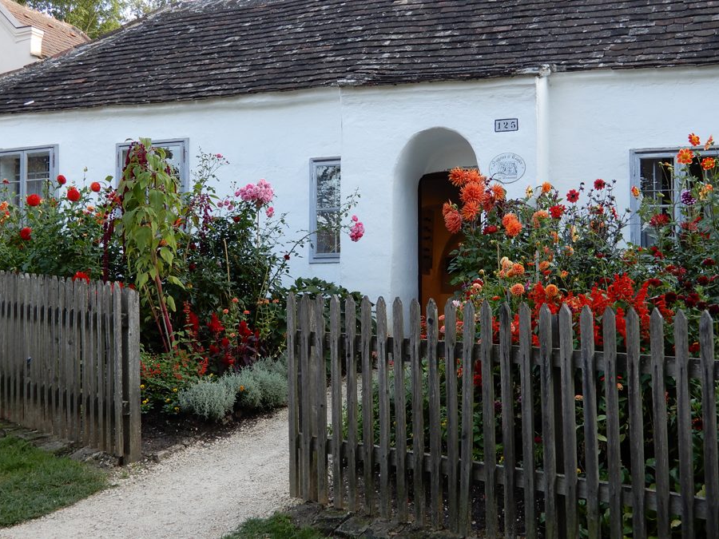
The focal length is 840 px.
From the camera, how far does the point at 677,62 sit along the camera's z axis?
9.29 meters

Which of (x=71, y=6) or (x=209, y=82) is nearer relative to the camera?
(x=209, y=82)

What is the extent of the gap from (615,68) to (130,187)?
577 centimetres

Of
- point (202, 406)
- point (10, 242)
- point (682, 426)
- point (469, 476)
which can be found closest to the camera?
point (682, 426)

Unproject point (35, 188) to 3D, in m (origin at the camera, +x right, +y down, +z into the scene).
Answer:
(-5.12, -1.28, 13.43)

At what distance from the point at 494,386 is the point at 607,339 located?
4.54 feet

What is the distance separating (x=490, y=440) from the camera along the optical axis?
442 centimetres

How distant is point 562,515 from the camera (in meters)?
4.23

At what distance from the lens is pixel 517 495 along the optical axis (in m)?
4.66

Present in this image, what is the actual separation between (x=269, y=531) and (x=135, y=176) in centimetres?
330

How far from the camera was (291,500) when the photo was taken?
5335 mm

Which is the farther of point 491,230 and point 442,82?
point 442,82

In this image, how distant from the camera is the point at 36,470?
6.03 meters

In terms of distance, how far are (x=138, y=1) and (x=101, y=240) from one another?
3290cm

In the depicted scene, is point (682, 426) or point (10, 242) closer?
point (682, 426)

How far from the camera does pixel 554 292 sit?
16.7 feet

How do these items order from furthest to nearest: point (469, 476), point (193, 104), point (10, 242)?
point (193, 104) > point (10, 242) > point (469, 476)

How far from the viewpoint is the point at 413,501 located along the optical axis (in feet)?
16.0

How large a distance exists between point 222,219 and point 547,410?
520 centimetres

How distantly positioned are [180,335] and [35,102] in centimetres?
728

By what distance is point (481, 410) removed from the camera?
16.9ft

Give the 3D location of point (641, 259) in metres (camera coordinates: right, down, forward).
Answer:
(2.12, -0.07, 6.31)

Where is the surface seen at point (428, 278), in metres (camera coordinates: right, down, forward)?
(1.02, 0.13, 12.42)
